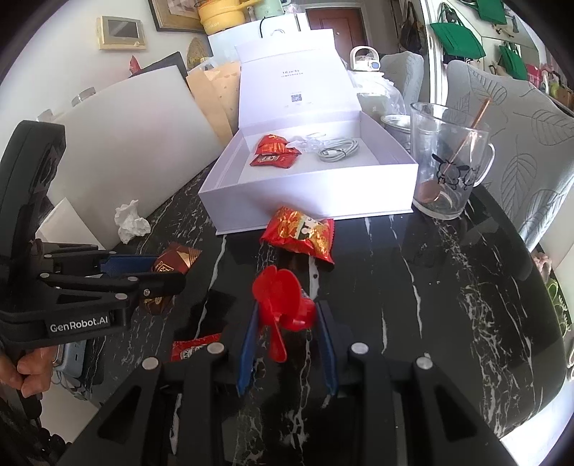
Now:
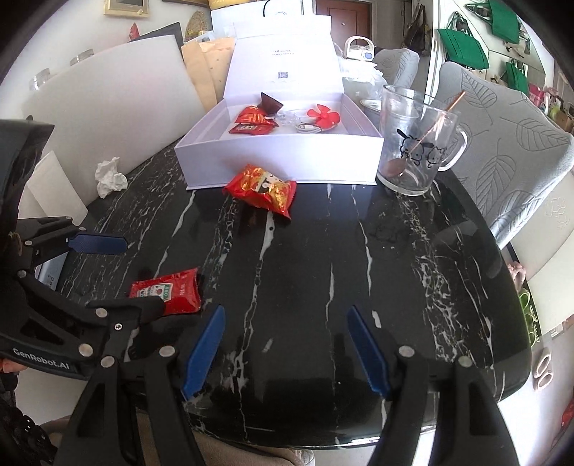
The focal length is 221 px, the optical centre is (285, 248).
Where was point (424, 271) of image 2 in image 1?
[470, 302]
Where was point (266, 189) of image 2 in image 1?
[306, 235]
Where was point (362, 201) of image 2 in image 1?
[402, 233]
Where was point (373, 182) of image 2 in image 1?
[410, 209]
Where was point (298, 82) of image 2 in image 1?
[313, 103]
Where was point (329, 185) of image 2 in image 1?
[367, 219]
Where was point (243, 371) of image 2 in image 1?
[303, 427]
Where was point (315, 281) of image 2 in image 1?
[367, 330]
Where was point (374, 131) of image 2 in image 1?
[406, 156]
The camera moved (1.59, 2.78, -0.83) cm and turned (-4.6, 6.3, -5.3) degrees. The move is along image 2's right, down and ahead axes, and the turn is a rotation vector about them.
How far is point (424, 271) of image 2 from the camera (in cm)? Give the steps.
Same point in image 1: (470, 302)
Lens distortion: too large to triangulate
Estimated depth ≈ 16.1 cm
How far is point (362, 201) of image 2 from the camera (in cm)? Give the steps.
Same point in image 1: (402, 233)
Lens distortion: too large to triangulate
Estimated depth ≈ 21.6 cm
